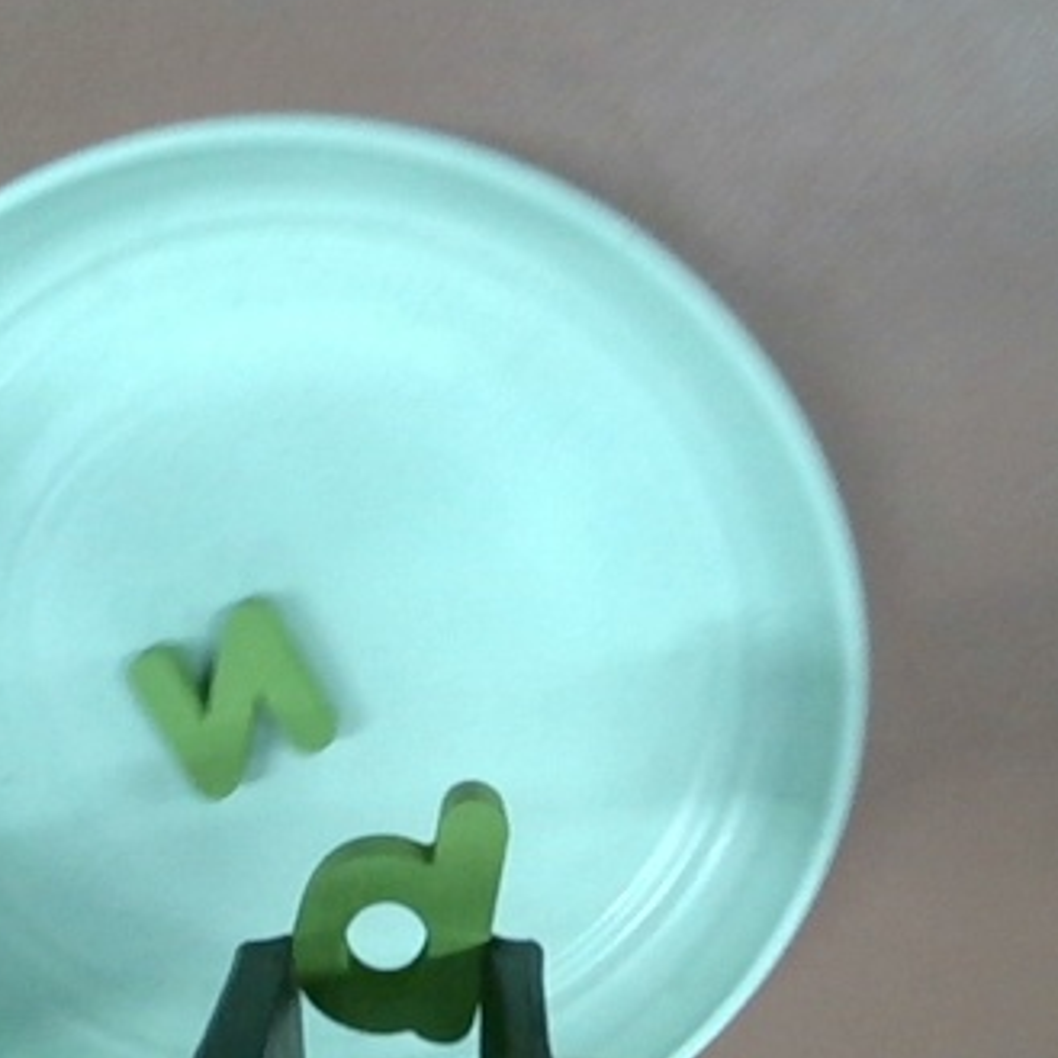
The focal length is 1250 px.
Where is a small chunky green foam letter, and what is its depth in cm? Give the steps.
Location: (258, 673)
Edges: (163, 735), (307, 663)
Span in the image = sqrt((307 - 163)^2 + (735 - 663)^2) = 161 px
Real span: about 3.0 cm
Depth = focal length * real span / span in the image = 1250 * 3.0 / 161 = 23.3 cm
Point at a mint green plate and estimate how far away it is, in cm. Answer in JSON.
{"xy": [352, 371], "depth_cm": 22.9}
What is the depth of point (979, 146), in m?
0.229
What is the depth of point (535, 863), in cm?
24.9
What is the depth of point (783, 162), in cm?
22.9
